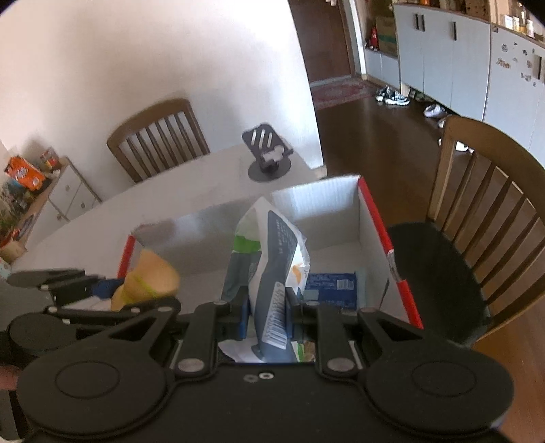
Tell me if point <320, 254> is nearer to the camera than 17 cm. no
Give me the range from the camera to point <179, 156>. Approximately 117.0 cm.
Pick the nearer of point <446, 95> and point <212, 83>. The nearer one is point <212, 83>.
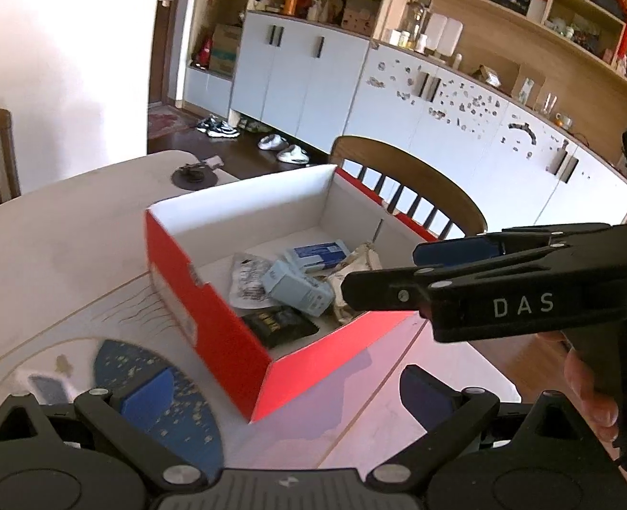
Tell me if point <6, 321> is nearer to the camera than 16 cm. no
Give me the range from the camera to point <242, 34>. Approximately 221.8 cm.
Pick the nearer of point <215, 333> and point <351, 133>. The nearer one is point <215, 333>.
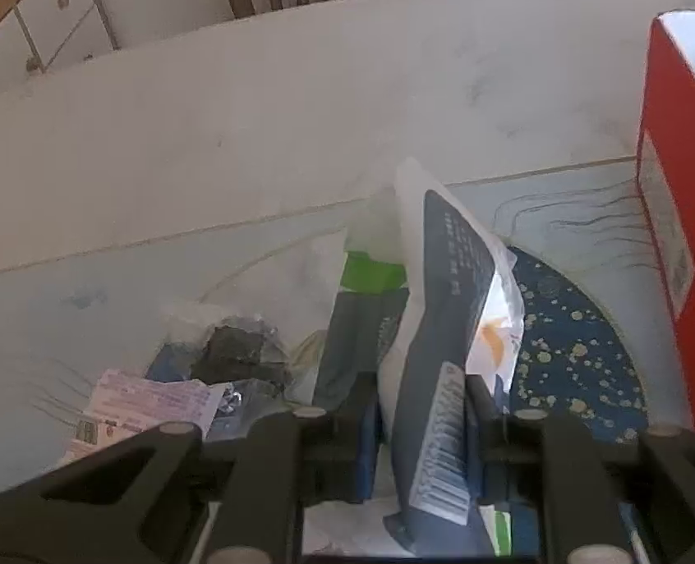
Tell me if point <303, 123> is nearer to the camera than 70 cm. yes
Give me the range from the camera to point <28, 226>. Approximately 42.3 cm.
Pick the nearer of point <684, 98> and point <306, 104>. The nearer one is point <684, 98>.
